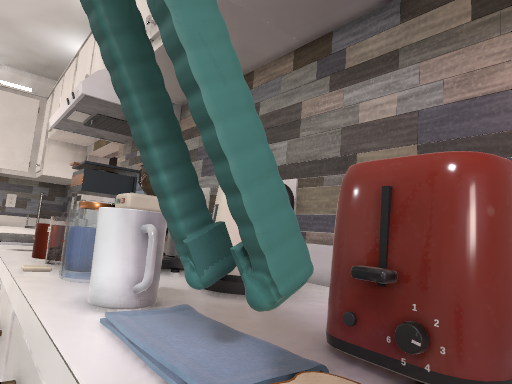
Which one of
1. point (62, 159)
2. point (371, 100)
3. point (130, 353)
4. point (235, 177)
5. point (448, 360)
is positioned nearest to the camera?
point (235, 177)

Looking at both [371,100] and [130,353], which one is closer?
[130,353]

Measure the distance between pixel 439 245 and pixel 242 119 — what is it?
0.19 meters

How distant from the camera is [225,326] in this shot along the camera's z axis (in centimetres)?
36.9

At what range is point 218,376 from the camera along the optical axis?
241 millimetres

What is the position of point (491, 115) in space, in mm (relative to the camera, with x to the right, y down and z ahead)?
(425, -138, 641)

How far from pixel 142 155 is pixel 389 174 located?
21.6 cm

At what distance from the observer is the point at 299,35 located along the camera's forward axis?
102.1 centimetres

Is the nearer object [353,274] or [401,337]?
[401,337]

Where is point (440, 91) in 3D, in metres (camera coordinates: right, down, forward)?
(0.374, -0.204, 0.721)

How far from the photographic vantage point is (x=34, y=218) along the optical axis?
3407mm

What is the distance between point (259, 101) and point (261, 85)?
56 mm

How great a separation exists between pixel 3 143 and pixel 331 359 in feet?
11.62

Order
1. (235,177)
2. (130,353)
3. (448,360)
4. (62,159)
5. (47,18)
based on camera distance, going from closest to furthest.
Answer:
(235,177) → (448,360) → (130,353) → (47,18) → (62,159)

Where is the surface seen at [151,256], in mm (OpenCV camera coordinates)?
(-125, 77, 426)

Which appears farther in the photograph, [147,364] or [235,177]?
[147,364]

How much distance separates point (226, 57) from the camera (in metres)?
0.20

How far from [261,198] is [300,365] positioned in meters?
0.14

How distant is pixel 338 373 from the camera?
0.29 meters

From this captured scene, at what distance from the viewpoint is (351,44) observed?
92.3cm

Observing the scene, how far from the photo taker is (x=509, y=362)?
26.4 centimetres

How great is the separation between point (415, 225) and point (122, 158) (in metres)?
2.24

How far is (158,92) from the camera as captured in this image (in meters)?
0.27
